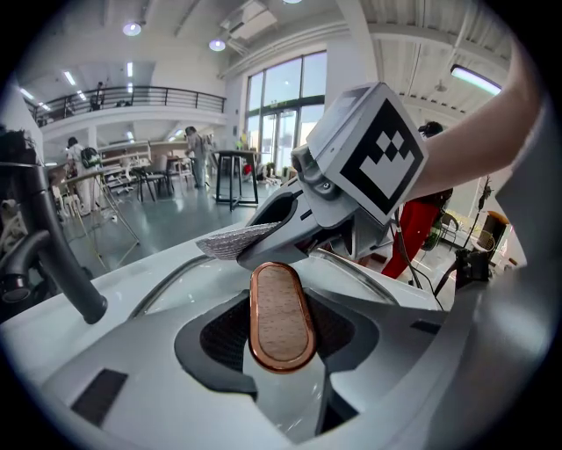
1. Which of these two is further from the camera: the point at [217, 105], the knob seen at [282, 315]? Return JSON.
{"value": "point at [217, 105]"}
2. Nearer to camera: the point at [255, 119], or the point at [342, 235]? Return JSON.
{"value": "point at [342, 235]"}
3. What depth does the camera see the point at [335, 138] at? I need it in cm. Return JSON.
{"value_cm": 7}
